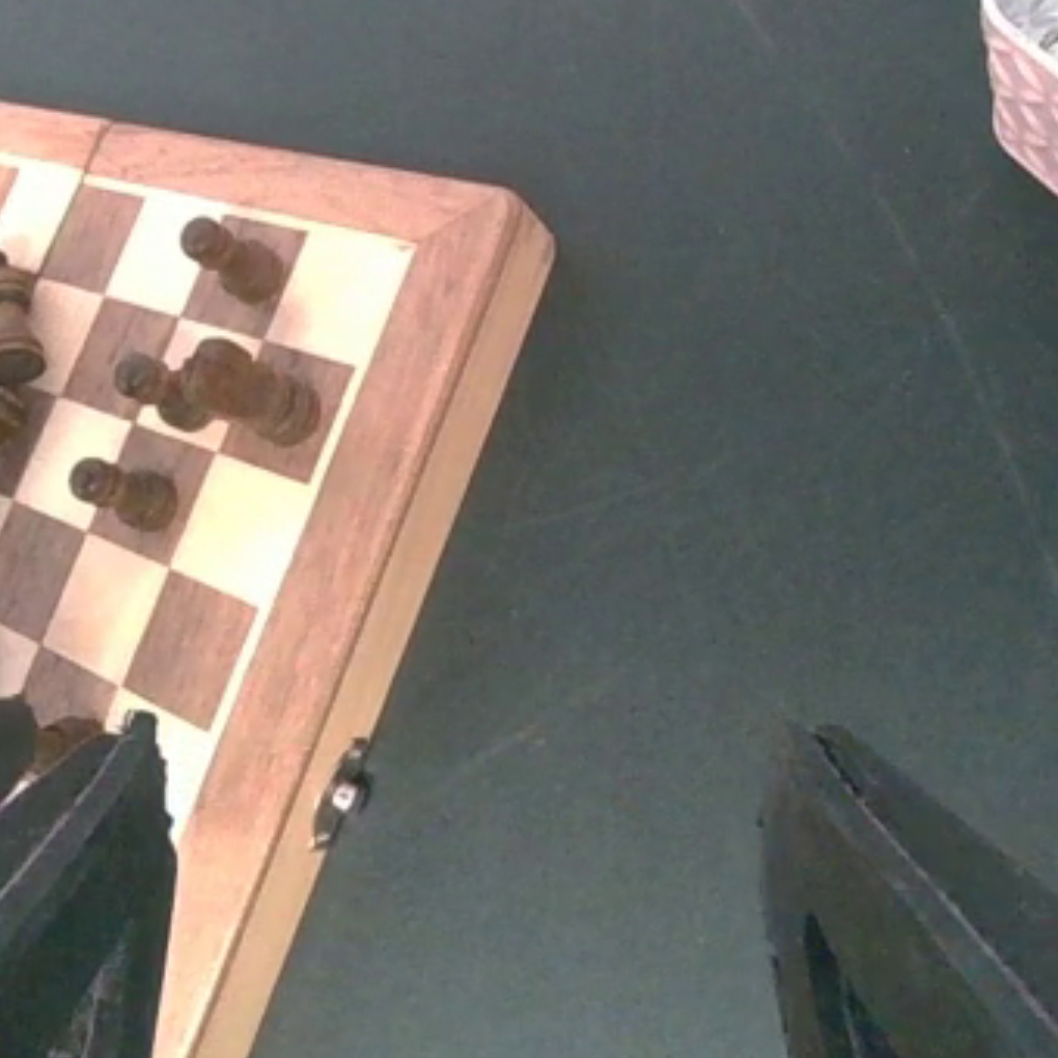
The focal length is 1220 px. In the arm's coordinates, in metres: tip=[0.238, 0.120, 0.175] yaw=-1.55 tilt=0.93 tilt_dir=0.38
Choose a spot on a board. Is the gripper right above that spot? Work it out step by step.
Board: pixel (250, 620)
Spot straight below the gripper: (835, 847)
Offset right in the image: about -0.122 m
Offset up in the image: about 0.051 m
Image right, in the arm's axes = (cos(yaw), sin(yaw)) = (cos(-1.55), sin(-1.55)) = (0.021, -1.000)
Image up, in the arm's axes = (-sin(yaw), cos(yaw)) = (1.000, 0.021)
Move = offset right * image right + offset up * image up = -0.122 * (0.021, -1.000) + 0.051 * (1.000, 0.021) = (0.048, 0.123) m
Goal = tip + move = (0.238, 0.120) + (0.048, 0.123) = (0.286, 0.243) m
Length of the move = sqrt(0.048^2 + 0.123^2) = 0.132 m
Lined up (within 0.02 m)? 0.132 >= 0.02, so no
